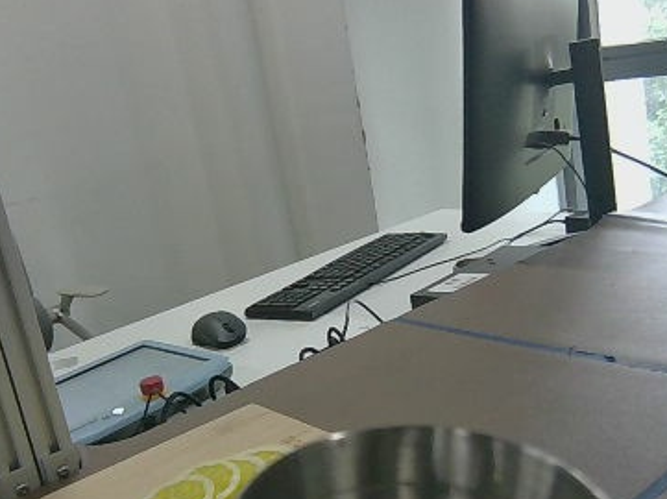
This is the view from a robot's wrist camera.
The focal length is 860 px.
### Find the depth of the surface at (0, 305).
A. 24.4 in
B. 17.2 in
A

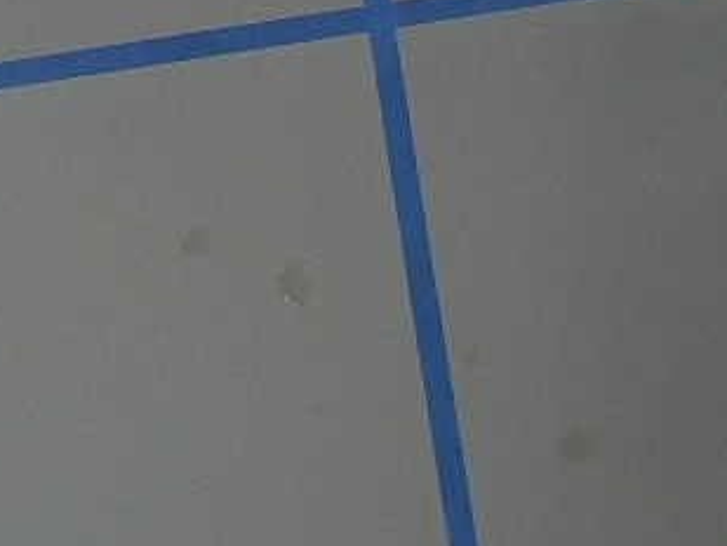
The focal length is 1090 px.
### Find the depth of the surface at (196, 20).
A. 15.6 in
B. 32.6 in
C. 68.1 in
A

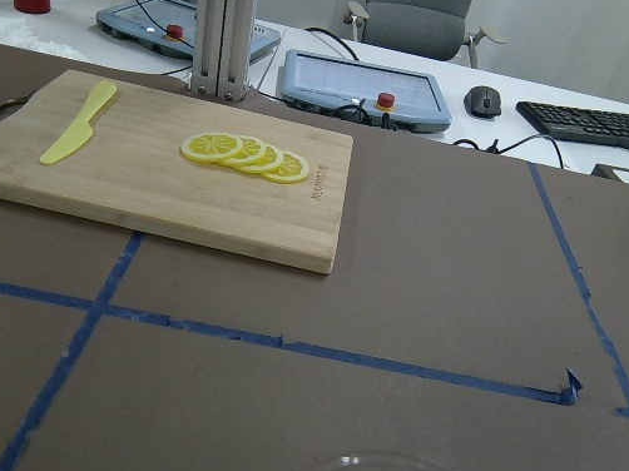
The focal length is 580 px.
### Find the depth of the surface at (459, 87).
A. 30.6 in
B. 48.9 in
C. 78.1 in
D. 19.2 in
B

